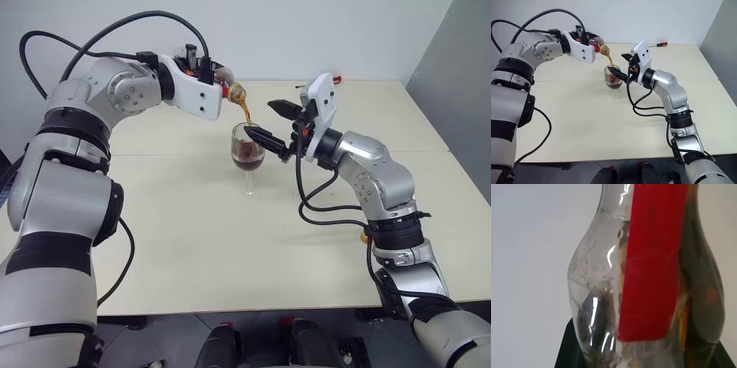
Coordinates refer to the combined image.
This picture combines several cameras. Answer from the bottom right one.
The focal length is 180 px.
line length the point at (x=549, y=250) to the point at (x=513, y=284) (metres): 0.09
range to the point at (x=513, y=284) (metres): 0.33
measured distance the point at (x=515, y=337) to the point at (x=508, y=249) (metres): 0.16
3D dist the point at (x=632, y=326) to the point at (x=583, y=353) (metres): 0.02
closer to viewer the point at (x=583, y=353) vs the point at (x=508, y=249): point at (x=583, y=353)
range to the point at (x=515, y=337) (metres): 0.34
the point at (x=632, y=326) vs the point at (x=549, y=250) farther: point at (x=549, y=250)
